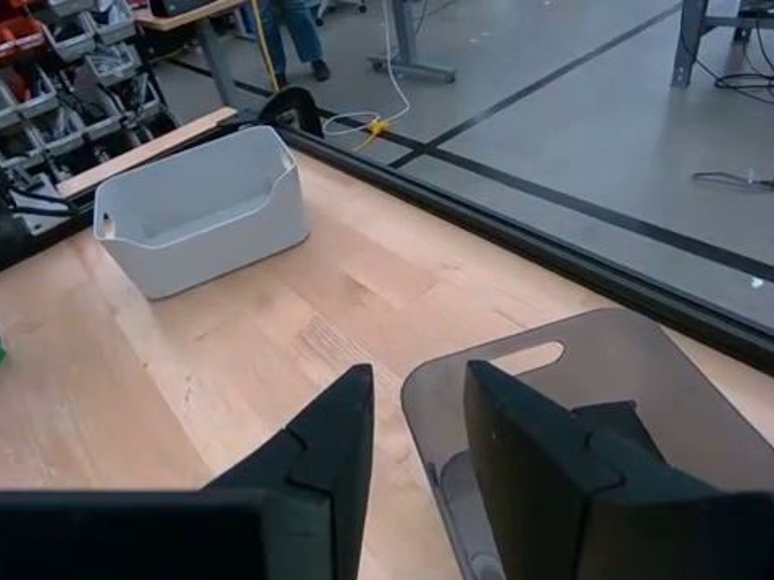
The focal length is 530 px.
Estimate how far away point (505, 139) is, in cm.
233.5
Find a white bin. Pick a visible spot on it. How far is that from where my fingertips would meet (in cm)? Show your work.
Where the fingertips would meet: at (417, 382), depth ≈ 10.9 cm
White bin: at (197, 215), depth ≈ 60.0 cm
Ahead = object depth - fingertip depth = 60.0 - 10.9 = 49.1 cm
Right of the fingertips ≈ -20.5 cm
Down from the fingertips ≈ -10.9 cm
Distance = √(ahead² + right² + down²) = √(49.1² + (-20.5)² + (-10.9)²) = 54.3 cm
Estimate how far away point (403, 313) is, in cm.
43.0
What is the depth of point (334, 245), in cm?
52.0
